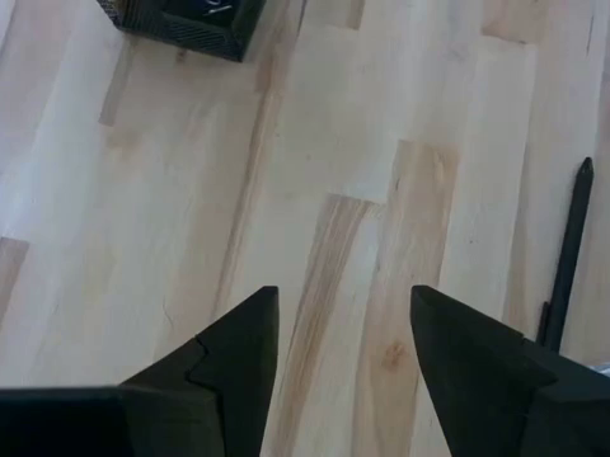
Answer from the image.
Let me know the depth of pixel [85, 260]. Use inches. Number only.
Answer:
11
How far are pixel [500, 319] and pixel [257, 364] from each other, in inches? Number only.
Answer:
9
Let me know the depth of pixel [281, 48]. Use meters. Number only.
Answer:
0.31
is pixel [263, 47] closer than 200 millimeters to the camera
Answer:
no
